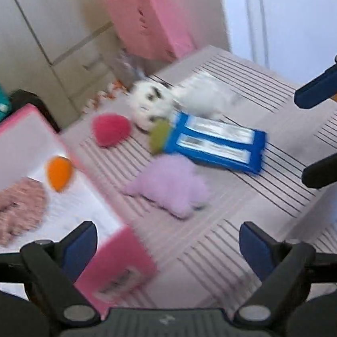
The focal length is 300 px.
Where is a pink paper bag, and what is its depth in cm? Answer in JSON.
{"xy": [148, 20], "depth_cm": 89.4}
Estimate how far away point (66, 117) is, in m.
1.285
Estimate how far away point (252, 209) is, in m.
0.343
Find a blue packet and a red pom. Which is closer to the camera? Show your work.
Blue packet: at (216, 142), depth ≈ 39.0 cm
Red pom: at (110, 128), depth ≈ 45.8 cm
Depths: 39.0 < 45.8
Answer: blue packet
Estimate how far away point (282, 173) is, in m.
0.365
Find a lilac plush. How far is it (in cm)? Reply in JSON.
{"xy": [168, 188], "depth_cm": 35.3}
